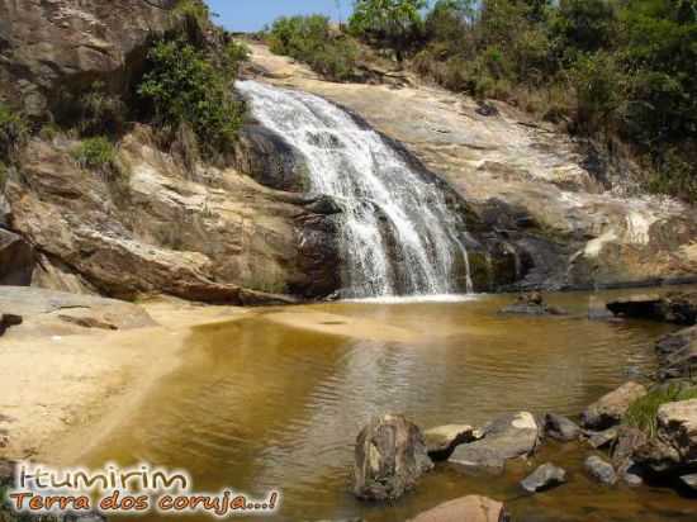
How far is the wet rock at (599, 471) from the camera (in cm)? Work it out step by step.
Endpoints: (585, 458), (617, 480)
Physical span ≈ 34.3 cm
Span in the image = √((617 − 585)² + (480 − 458)²) = 39 px
Focal length ≈ 790 px
Distance from the camera = focal length × physical span ÷ span in the image = 790 × 34.3 ÷ 39 = 694.8 cm
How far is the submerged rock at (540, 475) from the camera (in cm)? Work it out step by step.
Endpoints: (520, 485), (565, 470)
Physical span ≈ 40.8 cm
Span in the image = √((565 − 520)² + (485 − 470)²) = 47 px
Distance from the camera = focal length × physical span ÷ span in the image = 790 × 40.8 ÷ 47 = 685.8 cm
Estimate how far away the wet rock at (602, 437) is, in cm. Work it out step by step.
Endpoints: (587, 442), (617, 434)
Physical span ≈ 30.9 cm
Span in the image = √((617 − 587)² + (442 − 434)²) = 31 px
Distance from the camera = focal length × physical span ÷ span in the image = 790 × 30.9 ÷ 31 = 787.5 cm
